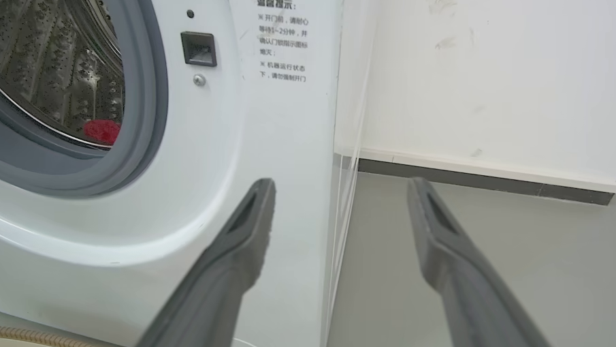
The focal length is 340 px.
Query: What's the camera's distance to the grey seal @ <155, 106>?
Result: 27.6 cm.
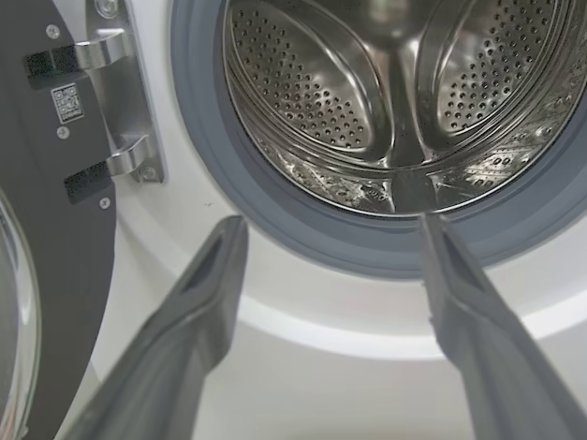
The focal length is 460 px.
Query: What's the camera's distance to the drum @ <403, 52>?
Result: 66.3 cm.
